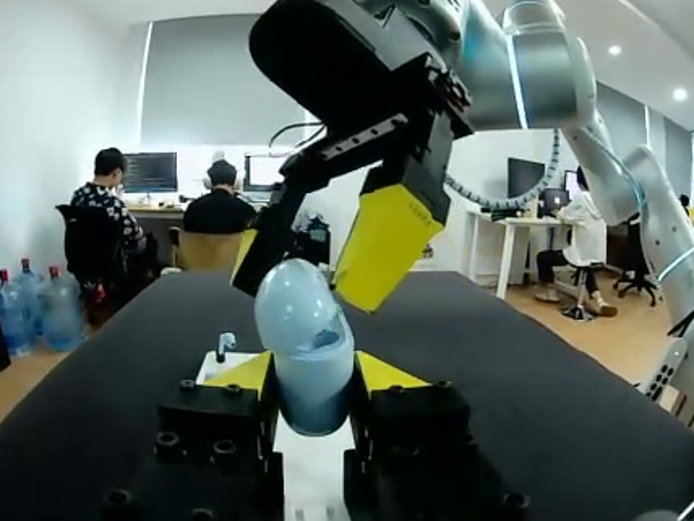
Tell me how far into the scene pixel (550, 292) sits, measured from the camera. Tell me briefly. Pixel (550, 292) sits about 265 cm away.
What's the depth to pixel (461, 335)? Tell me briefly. Looks like 47 cm.
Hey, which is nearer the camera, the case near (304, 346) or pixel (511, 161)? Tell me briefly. The case near (304, 346) is closest.
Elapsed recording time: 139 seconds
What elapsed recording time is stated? 139 seconds
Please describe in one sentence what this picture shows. A gripper with yellow-tipped jaws holds a glossy, light blue, rounded item above a dark table, while a second gripper on a robotic arm reaches towards it and people sit at desks in the office behind.
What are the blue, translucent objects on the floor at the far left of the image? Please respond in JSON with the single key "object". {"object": "water bottles"}
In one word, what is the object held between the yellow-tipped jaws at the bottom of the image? Case
